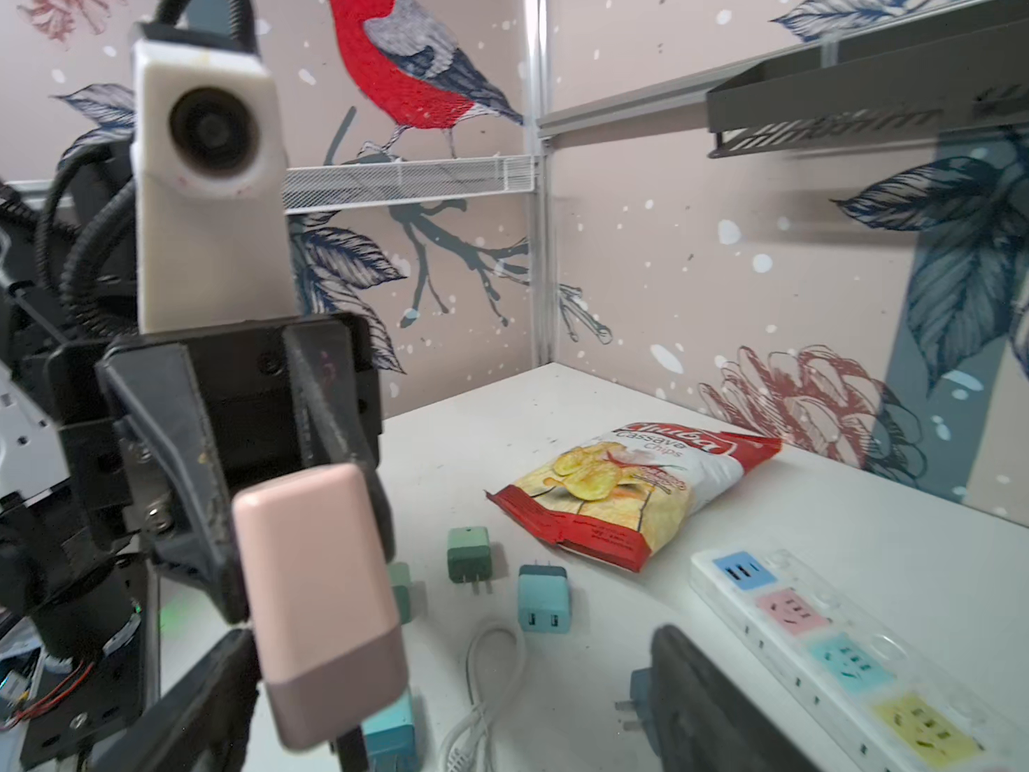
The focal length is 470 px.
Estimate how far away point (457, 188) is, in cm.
80.5
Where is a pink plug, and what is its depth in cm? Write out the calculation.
Location: (322, 605)
Edges: (252, 620), (391, 591)
Span in pixels = sqrt((391 - 252)^2 + (620 - 591)^2) = 142 px
Real span: about 2.5 cm
Distance from the camera = focal length * real span / span in pixels = 470 * 2.5 / 142 = 8.3 cm
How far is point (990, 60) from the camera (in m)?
0.320
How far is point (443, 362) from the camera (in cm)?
90.9
